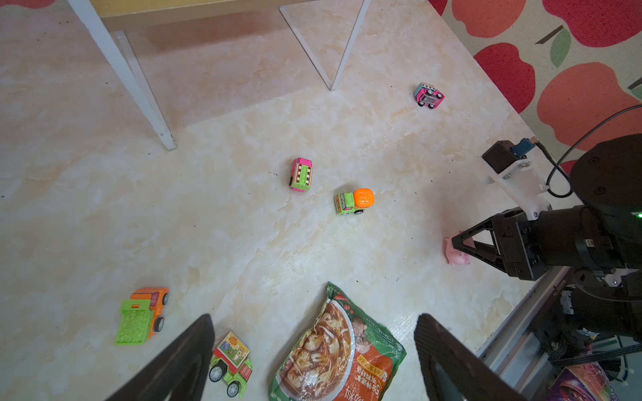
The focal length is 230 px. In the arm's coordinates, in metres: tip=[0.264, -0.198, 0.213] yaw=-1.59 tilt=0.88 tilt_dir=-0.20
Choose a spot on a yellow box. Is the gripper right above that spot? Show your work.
Yellow box: at (231, 364)
Going straight down, the gripper lands at: (279, 306)
Gap right in the picture ~ -0.047 m
Gap up in the picture ~ -0.048 m
Picture right, in the arm's axes = (cos(yaw), sin(yaw)) = (cos(-1.59), sin(-1.59)) = (-0.019, -1.000)
Picture up, in the arm's axes = (-sin(yaw), cos(yaw)) = (1.000, -0.019)
Move = gap right * picture right + gap up * picture up = -0.047 * (-0.019, -1.000) + (-0.048) * (1.000, -0.019) = (-0.047, 0.048) m
Goal = tip + move = (0.264, -0.198) + (-0.047, 0.048) = (0.217, -0.150) m
Distance to move = sqrt((-0.047)**2 + 0.048**2) = 0.067 m
Lined up (within 0.02 m)? 0.067 >= 0.02, so no
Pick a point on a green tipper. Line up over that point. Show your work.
Green tipper: at (144, 314)
Going straight down, the gripper lands at: (279, 306)
Gap right in the picture ~ -0.134 m
Gap up in the picture ~ -0.004 m
Picture right, in the arm's axes = (cos(yaw), sin(yaw)) = (cos(-1.59), sin(-1.59)) = (-0.019, -1.000)
Picture up, in the arm's axes = (-sin(yaw), cos(yaw)) = (1.000, -0.019)
Move = gap right * picture right + gap up * picture up = -0.134 * (-0.019, -1.000) + (-0.004) * (1.000, -0.019) = (-0.001, 0.134) m
Goal = tip + move = (0.264, -0.198) + (-0.001, 0.134) = (0.263, -0.064) m
Distance to move = sqrt((-0.001)**2 + 0.134**2) = 0.134 m
Already lined up (within 0.02 m)? 0.134 >= 0.02, so no
